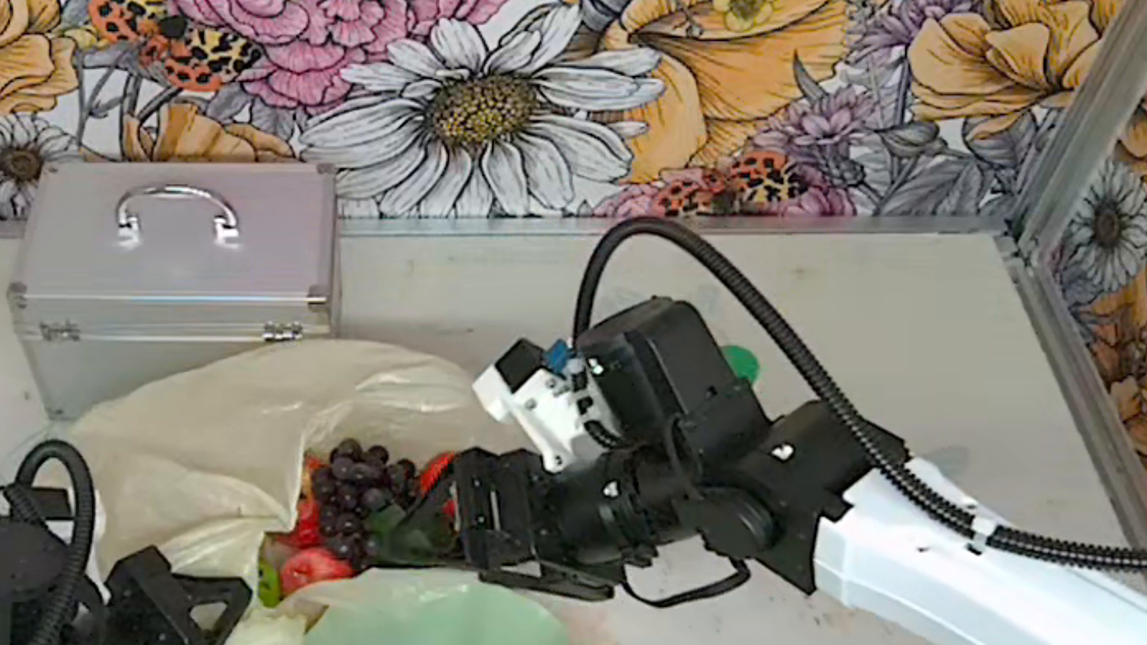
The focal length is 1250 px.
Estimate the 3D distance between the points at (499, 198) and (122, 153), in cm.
37.9
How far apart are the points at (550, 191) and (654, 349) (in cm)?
66.0
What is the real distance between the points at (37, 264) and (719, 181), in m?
0.677
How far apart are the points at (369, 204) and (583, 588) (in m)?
0.629
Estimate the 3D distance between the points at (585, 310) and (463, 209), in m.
0.557
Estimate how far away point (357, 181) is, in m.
1.246
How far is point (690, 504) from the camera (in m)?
0.625
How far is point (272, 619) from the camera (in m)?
0.760
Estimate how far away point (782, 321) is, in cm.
58.2
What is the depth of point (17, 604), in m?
0.578
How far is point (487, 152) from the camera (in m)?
1.227
